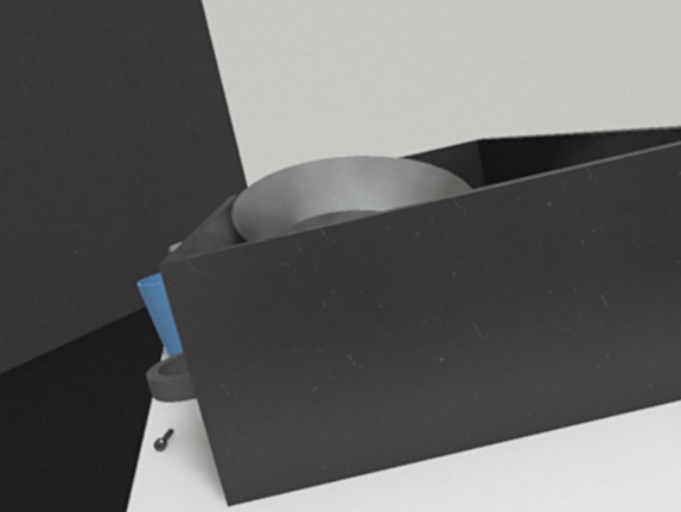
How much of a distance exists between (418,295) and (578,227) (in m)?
0.11

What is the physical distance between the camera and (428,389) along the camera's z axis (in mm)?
411

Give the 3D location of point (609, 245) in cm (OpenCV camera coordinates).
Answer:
(17.0, -0.6, 40.7)

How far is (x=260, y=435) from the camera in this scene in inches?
15.95

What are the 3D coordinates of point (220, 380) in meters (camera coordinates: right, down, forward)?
(-0.077, 0.080, 0.396)

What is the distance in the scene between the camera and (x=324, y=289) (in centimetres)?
39.3

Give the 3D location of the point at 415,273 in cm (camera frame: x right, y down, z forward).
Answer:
(4.7, 1.1, 39.7)

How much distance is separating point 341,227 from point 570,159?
0.39 metres

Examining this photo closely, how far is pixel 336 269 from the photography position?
0.39 m

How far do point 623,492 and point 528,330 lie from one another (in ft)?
0.36

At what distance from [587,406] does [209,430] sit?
0.25 metres

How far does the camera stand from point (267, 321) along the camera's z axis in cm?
39.3

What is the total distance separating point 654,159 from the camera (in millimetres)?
400

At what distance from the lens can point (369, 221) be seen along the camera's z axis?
38.9cm

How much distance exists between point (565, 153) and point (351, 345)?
41.1 cm

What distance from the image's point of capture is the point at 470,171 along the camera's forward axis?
38.93 inches

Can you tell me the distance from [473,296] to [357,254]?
0.262ft

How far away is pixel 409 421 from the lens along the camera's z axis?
41.4cm
